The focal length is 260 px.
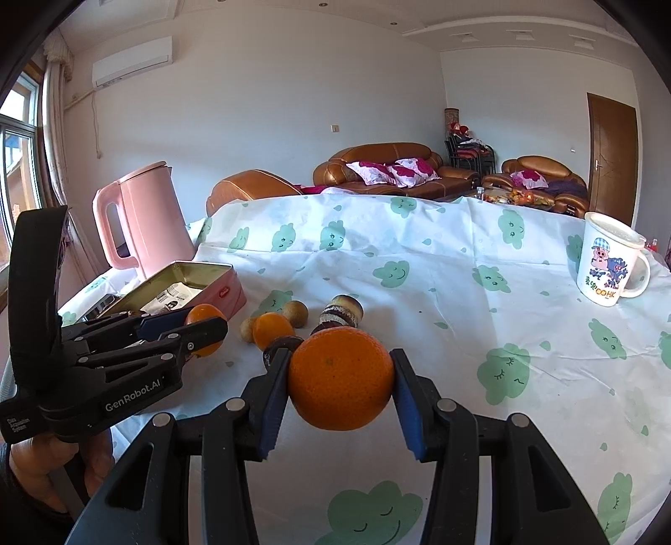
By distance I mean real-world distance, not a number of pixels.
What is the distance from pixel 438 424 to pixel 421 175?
3032mm

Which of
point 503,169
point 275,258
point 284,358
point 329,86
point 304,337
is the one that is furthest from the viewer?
point 503,169

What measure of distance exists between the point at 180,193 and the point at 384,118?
104.75 inches

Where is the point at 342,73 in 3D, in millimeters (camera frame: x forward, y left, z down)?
(2295, -38, -2590)

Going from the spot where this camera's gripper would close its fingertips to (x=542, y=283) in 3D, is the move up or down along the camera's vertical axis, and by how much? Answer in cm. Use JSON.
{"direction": "up", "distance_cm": 4.3}

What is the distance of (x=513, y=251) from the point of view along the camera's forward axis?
1.012 feet

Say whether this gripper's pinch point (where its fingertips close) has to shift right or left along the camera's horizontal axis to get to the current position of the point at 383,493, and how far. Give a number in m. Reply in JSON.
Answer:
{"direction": "right", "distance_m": 0.024}

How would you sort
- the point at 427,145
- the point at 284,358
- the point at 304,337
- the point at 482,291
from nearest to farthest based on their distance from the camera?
the point at 284,358
the point at 304,337
the point at 482,291
the point at 427,145

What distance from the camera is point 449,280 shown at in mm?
284

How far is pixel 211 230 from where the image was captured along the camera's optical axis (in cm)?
48.9

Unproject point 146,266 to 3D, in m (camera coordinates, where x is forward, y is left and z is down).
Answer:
(0.391, 0.369, -0.043)

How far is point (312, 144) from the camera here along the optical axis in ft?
8.250

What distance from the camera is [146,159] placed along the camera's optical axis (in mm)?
1606

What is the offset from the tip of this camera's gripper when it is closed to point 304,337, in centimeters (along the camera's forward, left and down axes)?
(10.4, 3.3, 0.8)

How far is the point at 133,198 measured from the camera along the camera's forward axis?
0.328 metres

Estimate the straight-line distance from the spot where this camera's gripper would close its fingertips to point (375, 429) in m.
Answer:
0.063

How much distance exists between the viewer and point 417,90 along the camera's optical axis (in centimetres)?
297.2

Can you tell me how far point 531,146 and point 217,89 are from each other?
164.53 inches

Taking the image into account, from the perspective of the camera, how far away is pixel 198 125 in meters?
1.769

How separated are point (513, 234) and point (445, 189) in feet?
8.708

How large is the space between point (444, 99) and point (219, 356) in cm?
500.2

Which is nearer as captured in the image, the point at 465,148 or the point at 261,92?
the point at 261,92

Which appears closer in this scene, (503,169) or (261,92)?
(261,92)

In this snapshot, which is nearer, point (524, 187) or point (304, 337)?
point (304, 337)

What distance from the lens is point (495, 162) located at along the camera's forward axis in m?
3.248

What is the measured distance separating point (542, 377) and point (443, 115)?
4.804 meters

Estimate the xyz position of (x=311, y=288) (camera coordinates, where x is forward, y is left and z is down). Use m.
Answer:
(0.303, 0.032, 0.000)
